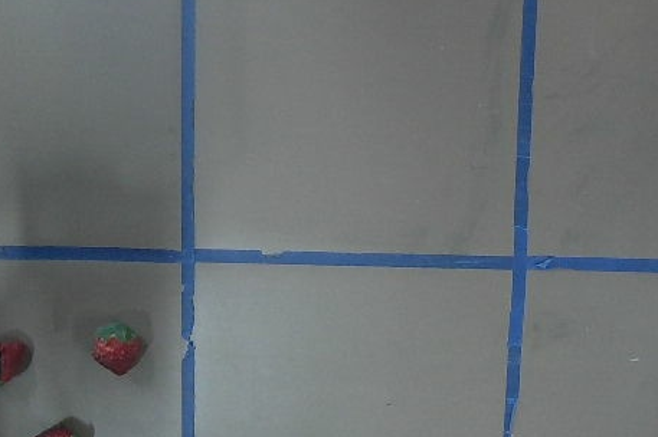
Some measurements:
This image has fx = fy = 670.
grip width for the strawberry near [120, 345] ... 3 centimeters
